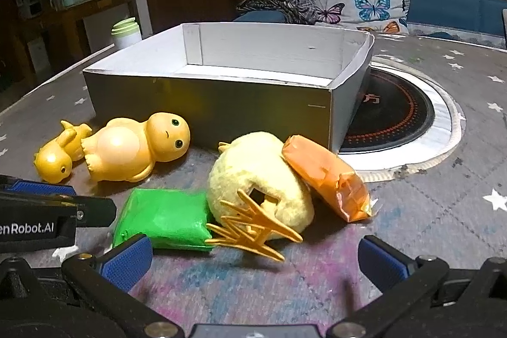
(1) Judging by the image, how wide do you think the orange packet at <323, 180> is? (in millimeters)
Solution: roughly 22 millimeters
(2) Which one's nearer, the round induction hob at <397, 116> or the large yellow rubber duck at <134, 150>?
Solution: Going with the large yellow rubber duck.
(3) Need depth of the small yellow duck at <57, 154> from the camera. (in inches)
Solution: Depth: 10.0 inches.
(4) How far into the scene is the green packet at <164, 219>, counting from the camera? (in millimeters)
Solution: Close to 187 millimeters.
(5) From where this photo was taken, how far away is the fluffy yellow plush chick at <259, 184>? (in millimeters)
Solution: Looks like 170 millimeters.
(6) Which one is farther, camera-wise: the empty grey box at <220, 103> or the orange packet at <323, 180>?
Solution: The farther one is the empty grey box.
